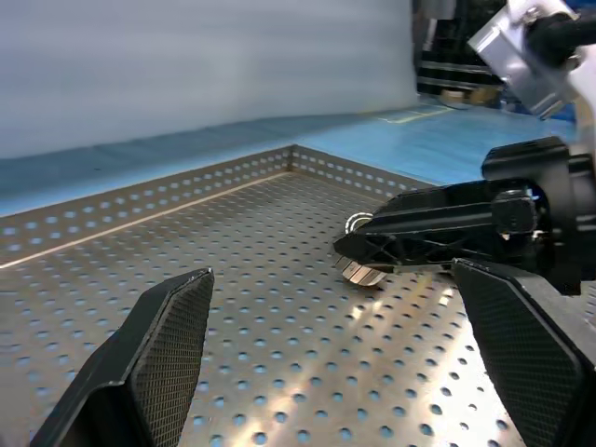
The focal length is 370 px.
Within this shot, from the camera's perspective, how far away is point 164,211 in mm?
370

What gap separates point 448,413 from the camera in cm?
19.3

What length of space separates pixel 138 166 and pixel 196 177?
0.122m

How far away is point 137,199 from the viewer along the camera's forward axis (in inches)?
13.66

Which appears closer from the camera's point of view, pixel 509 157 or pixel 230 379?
pixel 509 157

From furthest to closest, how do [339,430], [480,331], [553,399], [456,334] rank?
[456,334], [339,430], [480,331], [553,399]

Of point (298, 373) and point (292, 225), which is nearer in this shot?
point (298, 373)

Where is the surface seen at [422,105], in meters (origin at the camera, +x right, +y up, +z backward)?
(0.347, 0.342, -1.024)

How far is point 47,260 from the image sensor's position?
0.926 feet

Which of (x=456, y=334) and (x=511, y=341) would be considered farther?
(x=456, y=334)

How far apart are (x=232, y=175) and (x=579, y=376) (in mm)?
402

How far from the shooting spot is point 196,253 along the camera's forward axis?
12.06 inches

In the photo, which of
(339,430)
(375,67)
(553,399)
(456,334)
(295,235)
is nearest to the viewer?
(553,399)

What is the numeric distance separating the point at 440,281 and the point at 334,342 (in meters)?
0.118

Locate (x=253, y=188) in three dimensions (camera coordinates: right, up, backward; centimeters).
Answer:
(-5.5, 4.5, -44.0)

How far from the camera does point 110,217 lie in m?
0.330

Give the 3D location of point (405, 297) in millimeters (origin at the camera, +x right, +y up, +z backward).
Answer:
(81, -54, -277)

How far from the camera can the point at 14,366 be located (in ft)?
0.641

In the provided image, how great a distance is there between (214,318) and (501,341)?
193mm

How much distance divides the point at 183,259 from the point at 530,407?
10.50 inches

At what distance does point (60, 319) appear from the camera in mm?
228

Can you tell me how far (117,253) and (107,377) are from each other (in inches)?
10.53

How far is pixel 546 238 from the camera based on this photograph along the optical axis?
14.4 cm
